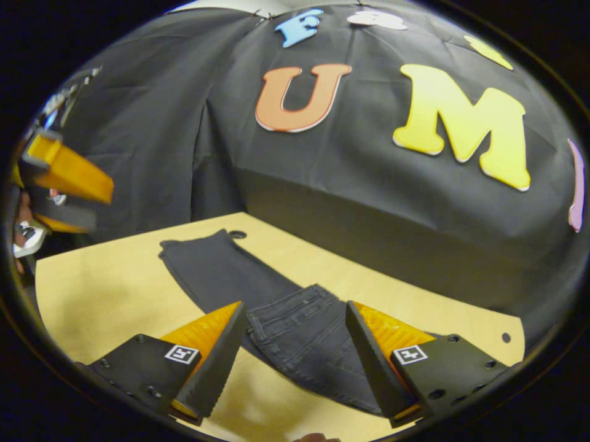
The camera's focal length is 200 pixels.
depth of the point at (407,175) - 381mm
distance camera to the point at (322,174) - 501mm
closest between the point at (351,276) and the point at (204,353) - the point at (204,353)
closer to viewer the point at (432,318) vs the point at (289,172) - the point at (432,318)
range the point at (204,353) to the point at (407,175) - 471mm
